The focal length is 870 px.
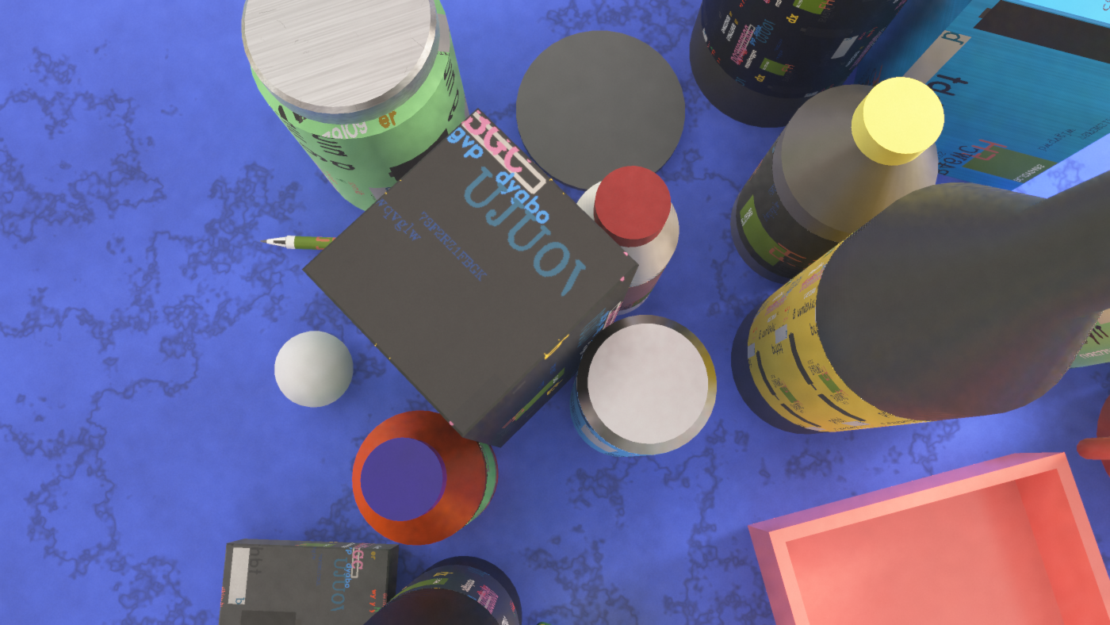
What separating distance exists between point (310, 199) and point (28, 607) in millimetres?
251

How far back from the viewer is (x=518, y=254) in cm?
26.7

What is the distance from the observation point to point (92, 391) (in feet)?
1.501

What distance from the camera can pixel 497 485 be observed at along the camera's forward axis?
450 millimetres

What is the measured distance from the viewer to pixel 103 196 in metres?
0.475

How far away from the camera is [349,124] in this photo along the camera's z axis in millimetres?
351

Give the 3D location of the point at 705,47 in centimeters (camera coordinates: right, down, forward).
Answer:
(7.8, -13.8, 45.3)

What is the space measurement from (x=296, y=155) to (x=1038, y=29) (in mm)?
360

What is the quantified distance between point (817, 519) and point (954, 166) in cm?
20.5

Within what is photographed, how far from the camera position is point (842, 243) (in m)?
0.314

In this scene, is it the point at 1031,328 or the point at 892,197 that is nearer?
the point at 1031,328

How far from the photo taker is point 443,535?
1.155 ft

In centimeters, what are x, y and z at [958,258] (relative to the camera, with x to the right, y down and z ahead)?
(11.1, -1.5, 24.0)

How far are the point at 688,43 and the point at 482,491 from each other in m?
0.283

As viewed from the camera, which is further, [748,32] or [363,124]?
[748,32]

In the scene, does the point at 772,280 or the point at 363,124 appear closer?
the point at 363,124

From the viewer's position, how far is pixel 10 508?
0.447 metres
